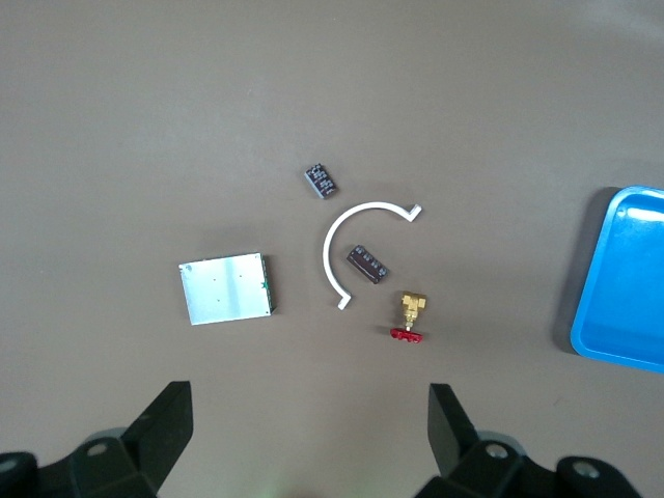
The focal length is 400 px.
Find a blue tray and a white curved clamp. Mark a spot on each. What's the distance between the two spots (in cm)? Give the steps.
Blue tray: pixel (618, 322), depth ~ 62.6 cm
White curved clamp: pixel (409, 215), depth ~ 60.4 cm
Difference in the image plane ~ 37.3 cm
Depth difference = 62.6 - 60.4 = 2.2 cm
Straight-line distance = sqrt(difference in the image plane**2 + depth difference**2) = sqrt(37.3**2 + 2.2**2) = 37.4 cm
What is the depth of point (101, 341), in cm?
68.7
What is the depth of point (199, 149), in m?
0.632
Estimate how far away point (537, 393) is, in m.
0.654
